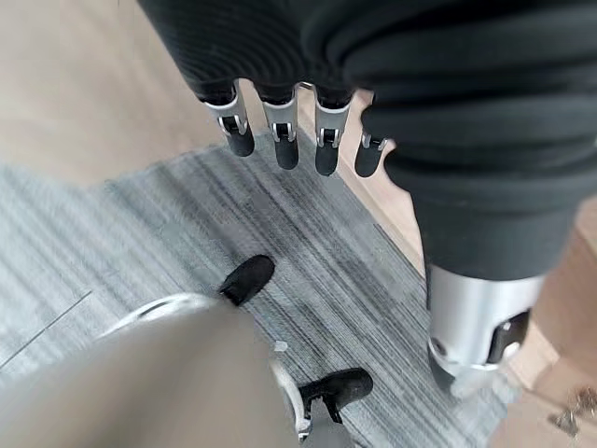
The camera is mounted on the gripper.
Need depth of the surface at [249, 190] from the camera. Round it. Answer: 0.56 m
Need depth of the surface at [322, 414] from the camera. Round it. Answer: 0.52 m
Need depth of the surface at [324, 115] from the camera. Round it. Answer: 0.15 m
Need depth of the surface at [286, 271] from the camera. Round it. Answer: 0.57 m
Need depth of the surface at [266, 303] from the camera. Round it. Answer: 0.56 m
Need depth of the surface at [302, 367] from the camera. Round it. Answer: 0.56 m
